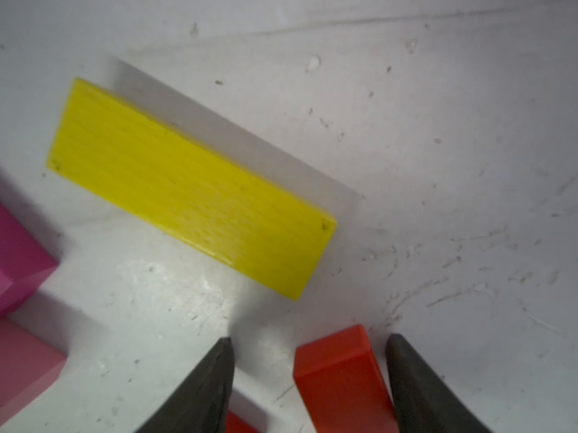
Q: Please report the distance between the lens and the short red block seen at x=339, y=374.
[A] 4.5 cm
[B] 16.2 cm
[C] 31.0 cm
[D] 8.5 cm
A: [D] 8.5 cm
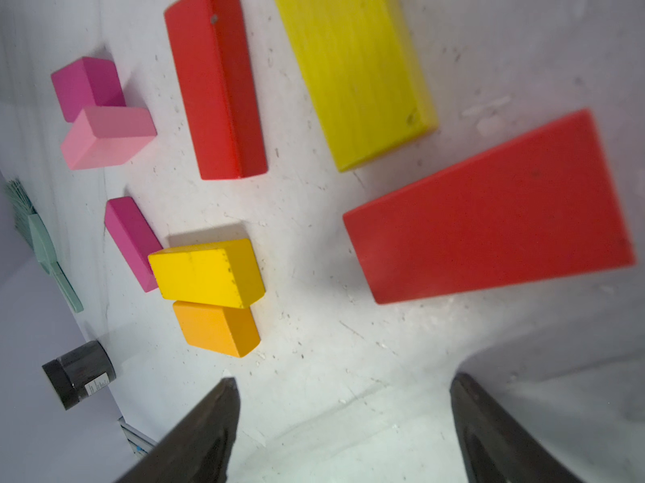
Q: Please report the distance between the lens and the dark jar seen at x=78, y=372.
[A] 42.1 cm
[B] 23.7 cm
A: [A] 42.1 cm
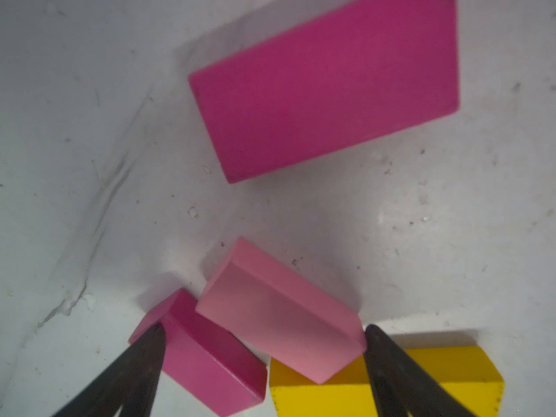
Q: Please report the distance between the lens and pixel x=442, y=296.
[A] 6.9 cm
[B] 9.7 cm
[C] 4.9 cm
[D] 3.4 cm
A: [B] 9.7 cm
